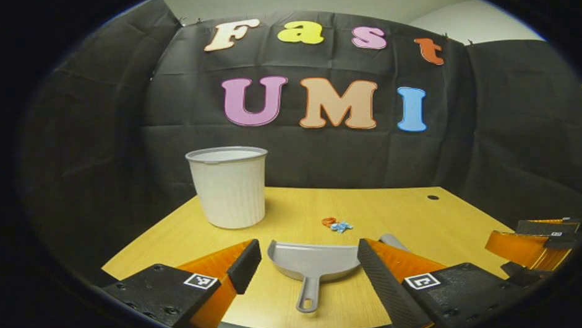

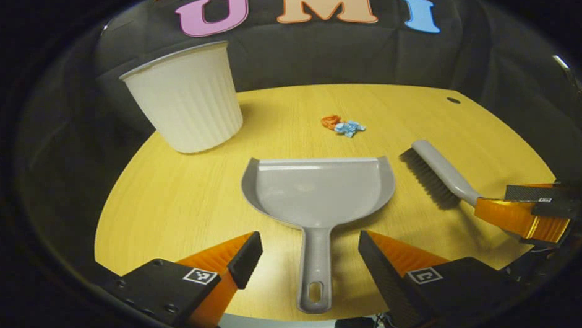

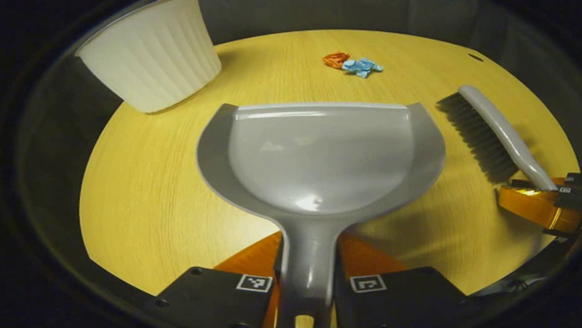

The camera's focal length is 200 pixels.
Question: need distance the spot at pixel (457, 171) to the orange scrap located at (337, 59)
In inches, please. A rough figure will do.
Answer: About 11 inches apart.

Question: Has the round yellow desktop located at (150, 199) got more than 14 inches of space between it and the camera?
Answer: No

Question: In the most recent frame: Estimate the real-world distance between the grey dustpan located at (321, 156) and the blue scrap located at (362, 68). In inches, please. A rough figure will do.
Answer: Close to 8 inches.

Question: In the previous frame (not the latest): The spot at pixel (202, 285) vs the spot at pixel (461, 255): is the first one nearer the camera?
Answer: Yes

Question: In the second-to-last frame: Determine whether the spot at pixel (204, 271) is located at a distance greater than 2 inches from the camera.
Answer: Yes

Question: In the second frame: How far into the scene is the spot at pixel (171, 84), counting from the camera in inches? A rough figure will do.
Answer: 9 inches or so.

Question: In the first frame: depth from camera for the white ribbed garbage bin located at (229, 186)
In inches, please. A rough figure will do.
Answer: Around 17 inches.

